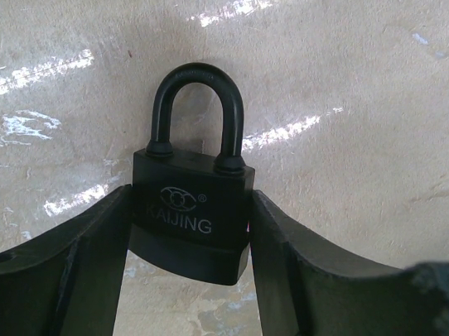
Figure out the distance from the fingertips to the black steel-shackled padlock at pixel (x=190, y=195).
20 mm
